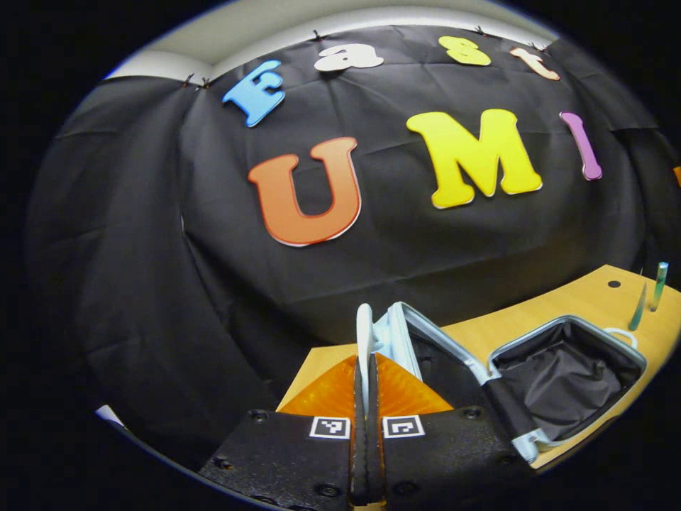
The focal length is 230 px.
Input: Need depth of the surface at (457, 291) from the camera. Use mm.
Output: approximately 519 mm
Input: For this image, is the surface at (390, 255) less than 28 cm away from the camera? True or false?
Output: false
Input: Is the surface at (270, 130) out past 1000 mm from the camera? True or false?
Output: false
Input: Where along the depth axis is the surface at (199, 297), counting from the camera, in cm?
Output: approximately 59.9 cm
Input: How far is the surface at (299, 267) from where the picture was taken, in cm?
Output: approximately 59.2 cm
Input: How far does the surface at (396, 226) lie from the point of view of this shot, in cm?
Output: approximately 52.4 cm
